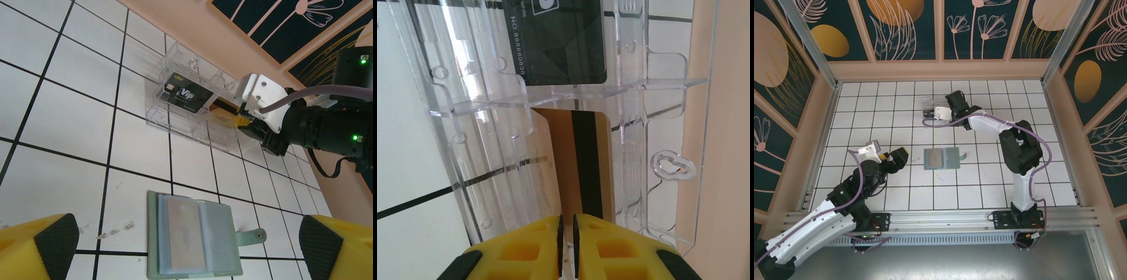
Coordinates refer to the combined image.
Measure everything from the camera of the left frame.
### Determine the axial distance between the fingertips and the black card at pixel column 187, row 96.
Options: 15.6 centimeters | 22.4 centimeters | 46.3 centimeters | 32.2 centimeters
32.2 centimeters

